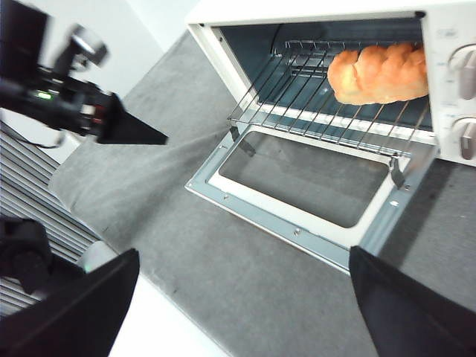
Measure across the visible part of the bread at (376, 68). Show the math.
Physical span ≈ 5.8 cm
Edges: (375, 45), (379, 103)
Span in the image = sqrt((379 - 375)^2 + (103 - 45)^2) = 58 px
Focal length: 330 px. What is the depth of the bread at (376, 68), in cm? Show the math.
Distance from the camera = focal length * physical span / span in the image = 330 * 5.8 / 58 = 33.0 cm
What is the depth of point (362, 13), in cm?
27.2
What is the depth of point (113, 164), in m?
0.708
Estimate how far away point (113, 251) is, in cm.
55.1
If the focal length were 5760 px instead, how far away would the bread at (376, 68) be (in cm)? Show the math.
Distance from the camera = focal length * physical span / span in the image = 5760 * 5.8 / 58 = 576.0 cm
